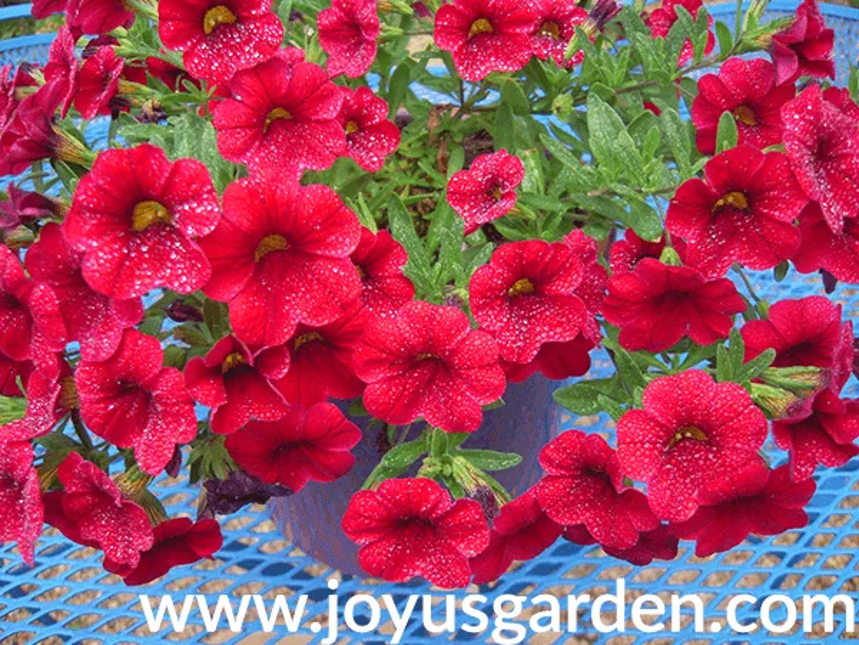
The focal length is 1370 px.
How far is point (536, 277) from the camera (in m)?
0.275
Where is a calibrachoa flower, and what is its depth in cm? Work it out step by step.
Position in the image: (282, 258)
Opposite edges: (268, 344), (294, 184)
Span in pixels = sqrt((294 - 268)**2 + (344 - 184)**2) = 162 px
Physical span ~ 3.0 cm
Distance from the camera = focal length * physical span / span in pixels = 1370 * 3.0 / 162 = 25.4 cm
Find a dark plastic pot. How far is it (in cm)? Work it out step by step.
Position in the image: (493, 435)
Opposite edges: (284, 535), (559, 409)
Span in pixels = sqrt((559 - 284)**2 + (535 - 409)**2) = 302 px
Physical span ~ 7.6 cm
Distance from the camera = focal length * physical span / span in pixels = 1370 * 7.6 / 302 = 34.5 cm
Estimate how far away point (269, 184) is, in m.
0.251
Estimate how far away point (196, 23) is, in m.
0.274
